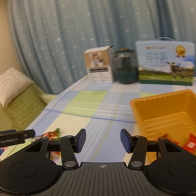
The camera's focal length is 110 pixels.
Now find how far the orange tray seen at (x=194, y=108) is from the surface at (x=22, y=45).
(A) 234.4cm (B) 104.6cm (C) 69.9cm (D) 156.6cm
D
In terms of distance to the camera, which is greater: the surface at (x=191, y=140) or the orange tray seen at (x=194, y=108)?
(A) the orange tray seen at (x=194, y=108) (B) the surface at (x=191, y=140)
A
depth check: the surface at (x=173, y=109) beyond the surface at (x=109, y=109)?
(A) No (B) Yes
A
What's the distance from my viewpoint to the surface at (x=70, y=83)?
(A) 103.4cm (B) 201.4cm
A
Note to self: check how much farther the surface at (x=22, y=45) is from the camera than the surface at (x=63, y=154).
(A) 95.5cm (B) 172.1cm
A
